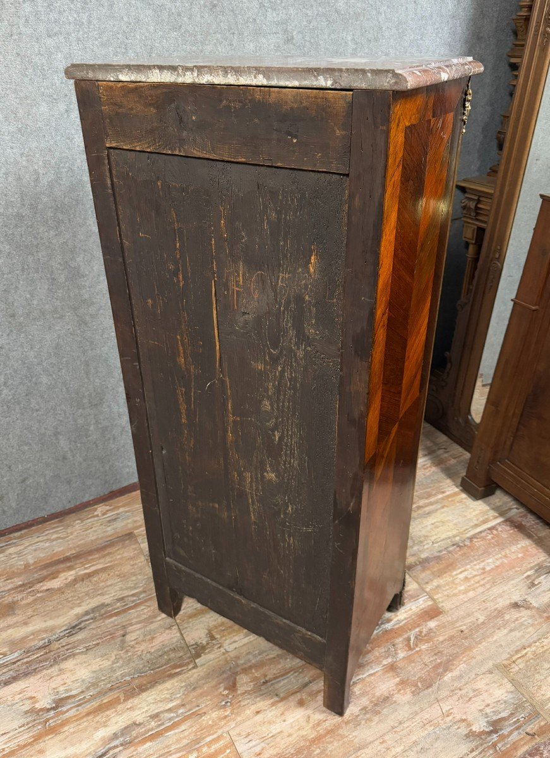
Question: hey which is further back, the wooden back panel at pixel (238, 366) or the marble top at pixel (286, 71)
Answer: wooden back panel

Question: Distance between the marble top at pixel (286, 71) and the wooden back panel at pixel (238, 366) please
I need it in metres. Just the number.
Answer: 0.566

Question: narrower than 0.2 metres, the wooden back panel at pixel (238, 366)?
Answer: No.

